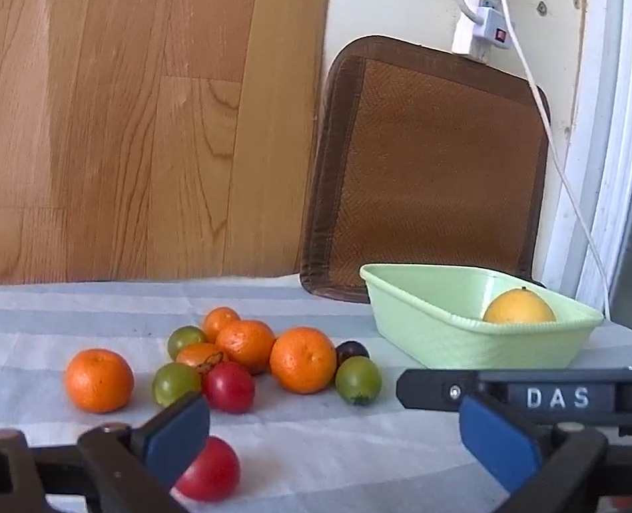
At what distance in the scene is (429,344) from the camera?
0.349m

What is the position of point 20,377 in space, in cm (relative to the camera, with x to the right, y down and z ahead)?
(-18.2, 7.1, 25.9)

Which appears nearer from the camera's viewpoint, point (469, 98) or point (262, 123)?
point (262, 123)

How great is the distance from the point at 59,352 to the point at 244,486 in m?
0.178

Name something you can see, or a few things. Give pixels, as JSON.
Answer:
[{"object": "lone red tomato", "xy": [208, 468]}]

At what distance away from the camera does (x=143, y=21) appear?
45.8cm

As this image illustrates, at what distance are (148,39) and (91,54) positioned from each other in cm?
6.1

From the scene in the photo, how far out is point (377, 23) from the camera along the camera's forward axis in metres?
0.556

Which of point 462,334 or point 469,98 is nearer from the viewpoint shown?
point 462,334

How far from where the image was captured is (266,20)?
19.80 inches

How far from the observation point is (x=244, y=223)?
21.98 inches

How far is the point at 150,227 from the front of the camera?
0.519 meters

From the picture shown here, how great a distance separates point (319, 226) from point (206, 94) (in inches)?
7.87

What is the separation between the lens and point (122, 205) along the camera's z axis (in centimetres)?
50.0

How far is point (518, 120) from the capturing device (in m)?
0.649

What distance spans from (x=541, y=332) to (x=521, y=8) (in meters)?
0.549

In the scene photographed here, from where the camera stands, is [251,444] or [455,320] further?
[455,320]

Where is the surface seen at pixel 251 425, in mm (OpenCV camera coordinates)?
(-36, 91, 256)
